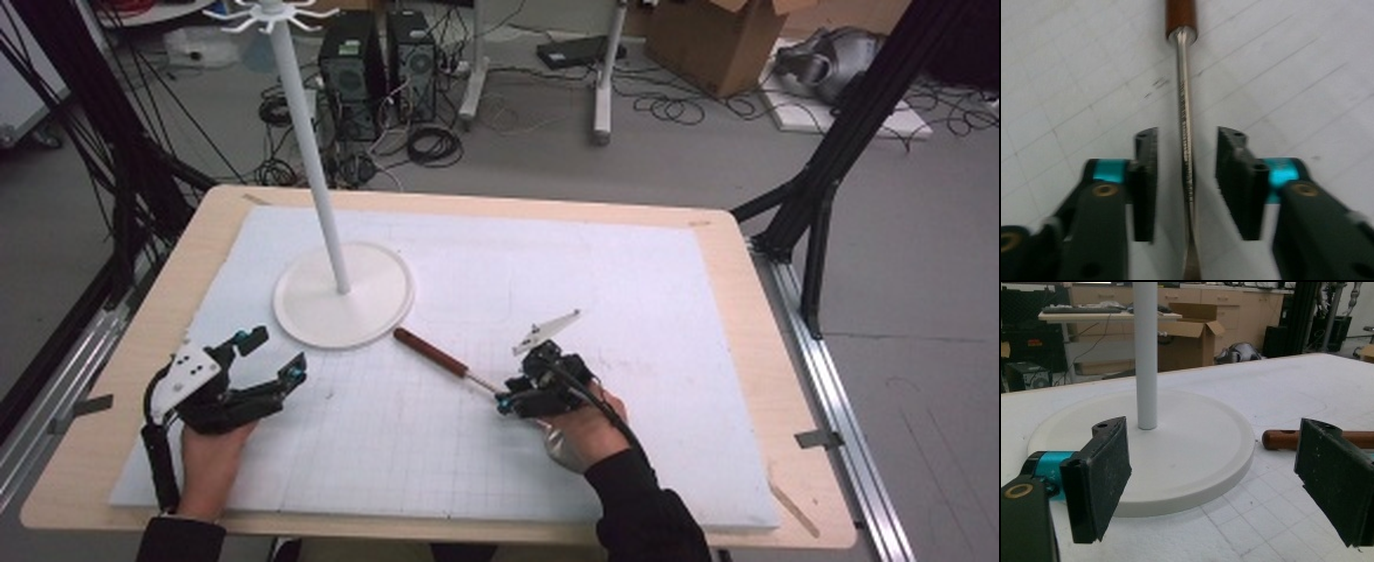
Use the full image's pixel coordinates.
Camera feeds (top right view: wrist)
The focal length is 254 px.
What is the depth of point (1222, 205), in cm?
11.3
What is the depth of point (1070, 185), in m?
0.129
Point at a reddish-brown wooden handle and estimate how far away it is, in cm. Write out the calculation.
Pixel: (1181, 17)
Edges: (1165, 19), (1196, 19)
Size in the image = 1196 - 1165 = 31 px
True size ≈ 1.6 cm
Distance = focal length × true size / size in the image = 254 × 1.6 / 31 = 13.1 cm
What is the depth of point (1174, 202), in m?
0.117
